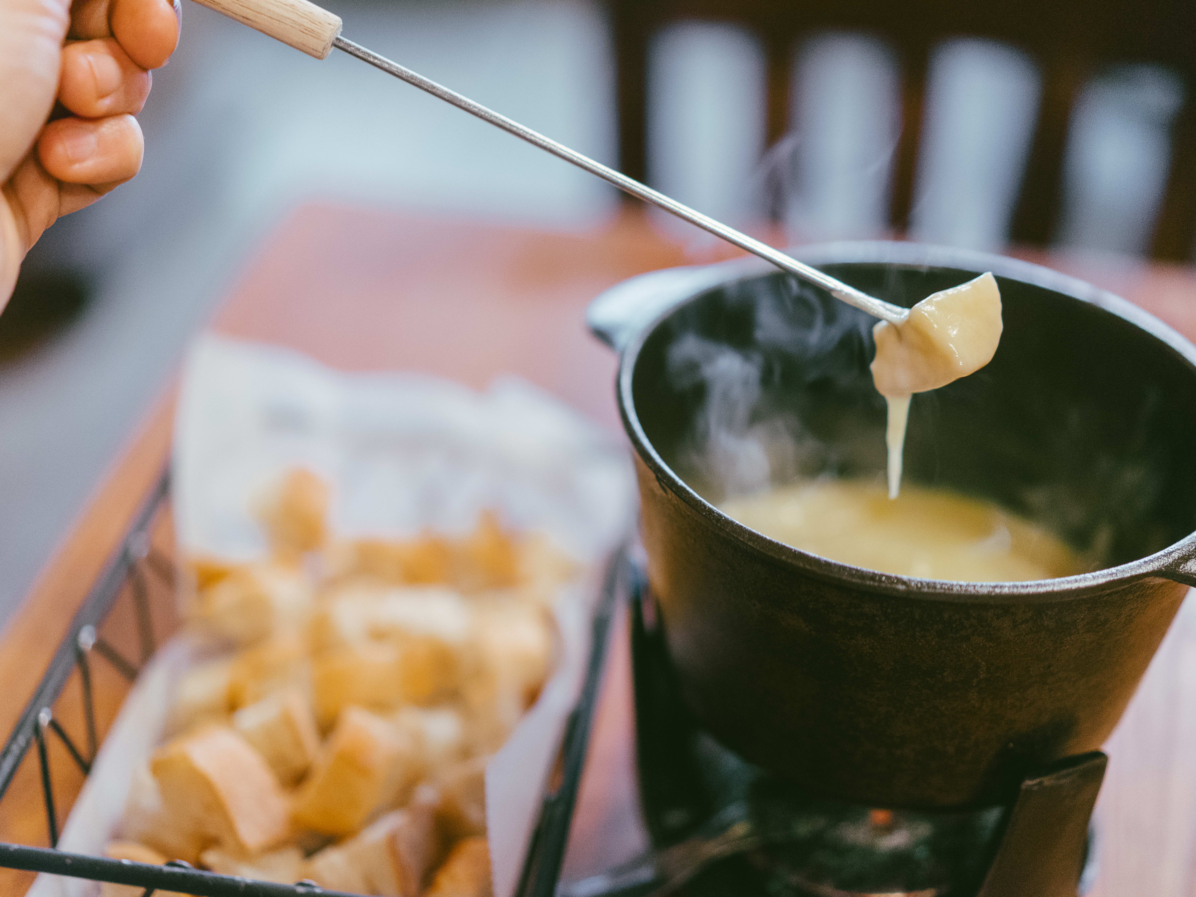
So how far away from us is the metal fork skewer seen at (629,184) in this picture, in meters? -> 0.362 meters
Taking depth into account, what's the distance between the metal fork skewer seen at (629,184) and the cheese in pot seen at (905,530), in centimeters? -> 16.0 centimeters
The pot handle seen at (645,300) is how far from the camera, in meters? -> 0.434 meters
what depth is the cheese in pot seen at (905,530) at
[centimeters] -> 47.1 centimeters
